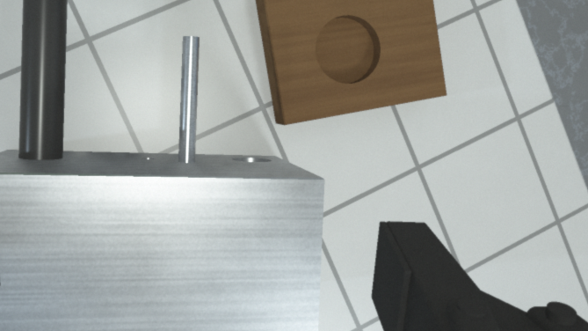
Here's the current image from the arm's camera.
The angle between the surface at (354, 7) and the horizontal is 0 deg.
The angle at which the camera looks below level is 74 deg.
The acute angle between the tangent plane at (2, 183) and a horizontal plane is 0 deg.
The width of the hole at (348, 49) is 2.6 centimetres.
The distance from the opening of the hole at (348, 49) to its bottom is 0.7 centimetres.
